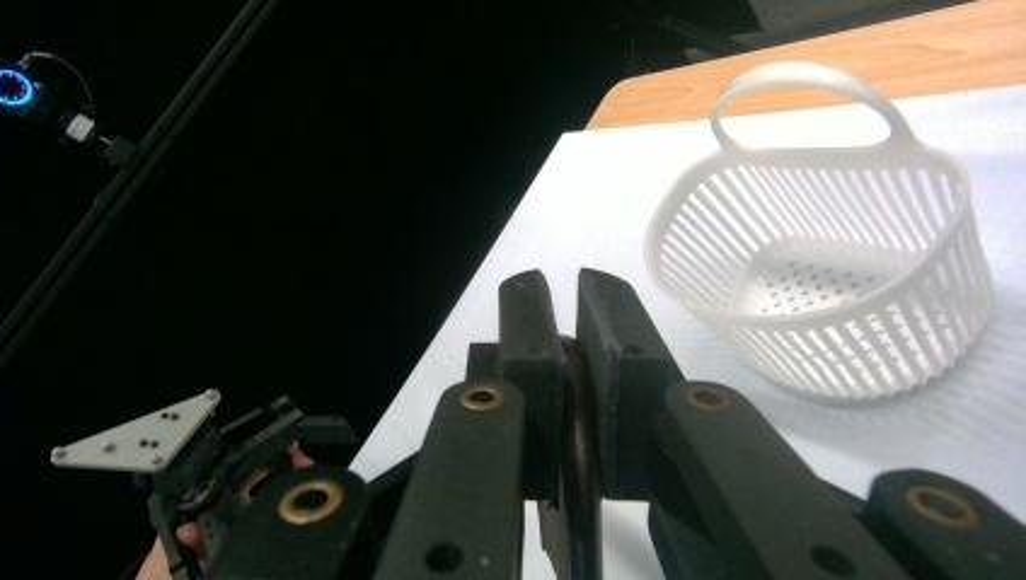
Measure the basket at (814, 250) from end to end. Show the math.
Physical span ≈ 14.3 cm
Endpoints: (721, 150), (963, 351)
Span in the image = √((963 - 721)² + (351 - 150)²) = 315 px
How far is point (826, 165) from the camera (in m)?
0.243
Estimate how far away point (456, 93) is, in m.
1.262
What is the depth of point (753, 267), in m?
0.336
